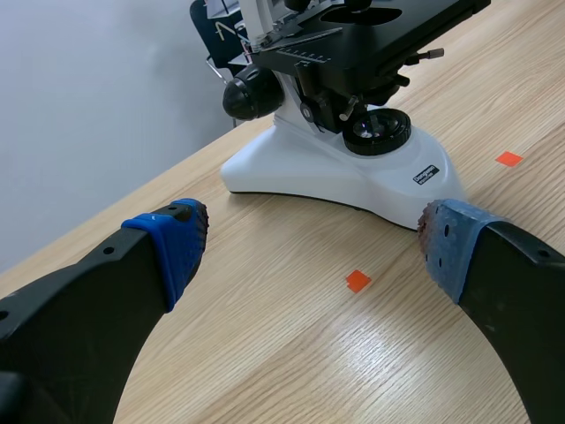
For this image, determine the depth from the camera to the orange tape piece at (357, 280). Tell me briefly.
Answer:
About 325 millimeters from the camera.
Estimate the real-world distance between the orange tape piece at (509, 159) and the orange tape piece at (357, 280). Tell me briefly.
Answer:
Around 217 millimeters, point to point.
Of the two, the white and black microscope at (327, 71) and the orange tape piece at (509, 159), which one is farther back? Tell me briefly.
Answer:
The orange tape piece is farther.
